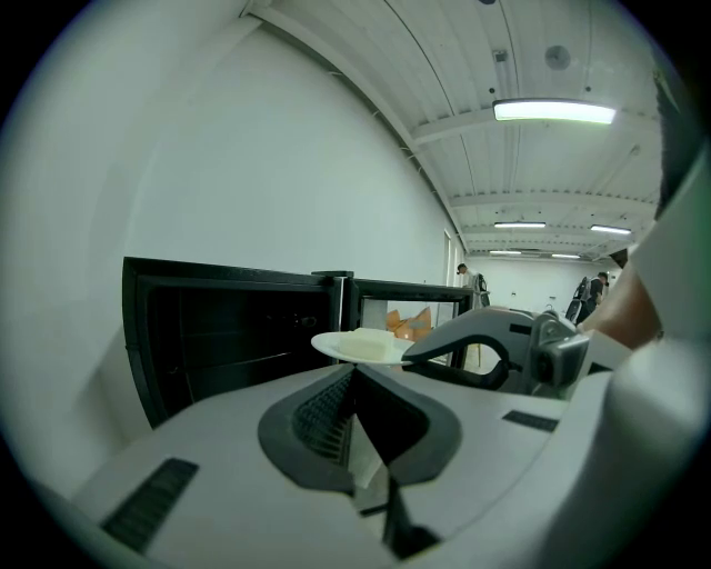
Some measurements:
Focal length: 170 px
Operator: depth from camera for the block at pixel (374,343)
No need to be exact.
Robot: around 17 cm
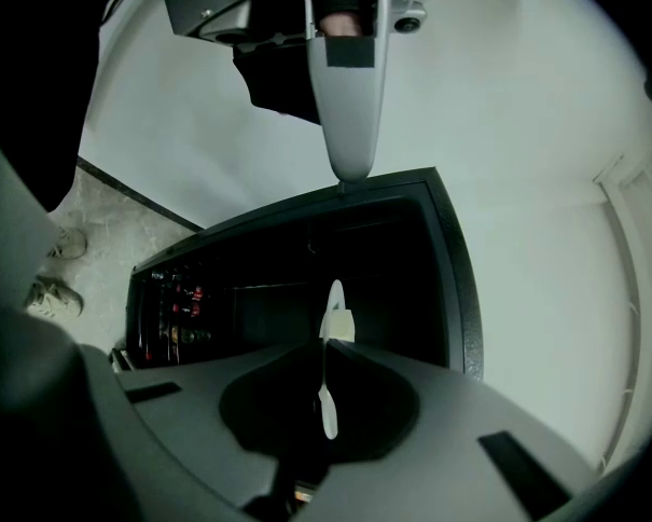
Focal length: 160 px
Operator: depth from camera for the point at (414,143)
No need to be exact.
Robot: around 39 cm
